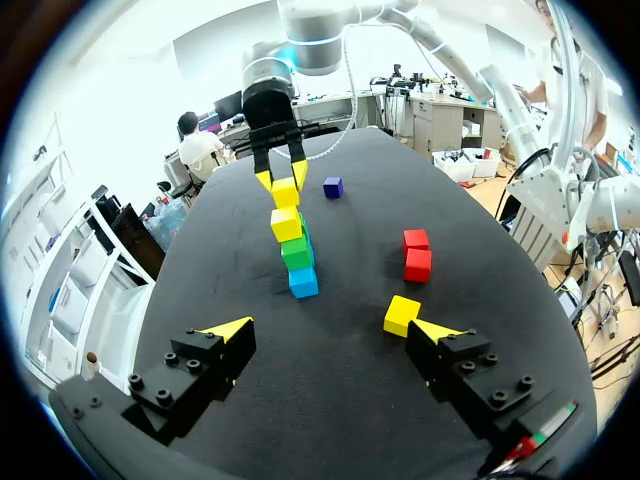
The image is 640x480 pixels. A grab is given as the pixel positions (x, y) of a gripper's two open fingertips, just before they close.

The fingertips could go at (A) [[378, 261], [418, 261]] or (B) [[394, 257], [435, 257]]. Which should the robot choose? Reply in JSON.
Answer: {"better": "B", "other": "finger_hits_object"}

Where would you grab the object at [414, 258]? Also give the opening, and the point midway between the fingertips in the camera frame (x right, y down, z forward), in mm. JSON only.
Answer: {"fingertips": [[396, 259], [434, 260]], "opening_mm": 54, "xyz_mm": [116, 20, 265]}

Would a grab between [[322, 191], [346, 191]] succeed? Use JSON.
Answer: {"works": true}

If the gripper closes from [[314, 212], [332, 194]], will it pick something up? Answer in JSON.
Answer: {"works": false, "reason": "finger_hits_object"}

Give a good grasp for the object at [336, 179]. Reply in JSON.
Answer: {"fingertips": [[319, 192], [348, 192]]}

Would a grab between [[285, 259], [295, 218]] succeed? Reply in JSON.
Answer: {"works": false, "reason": "finger_hits_object"}

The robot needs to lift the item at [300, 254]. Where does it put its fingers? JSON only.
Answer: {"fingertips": [[271, 237], [310, 225]]}

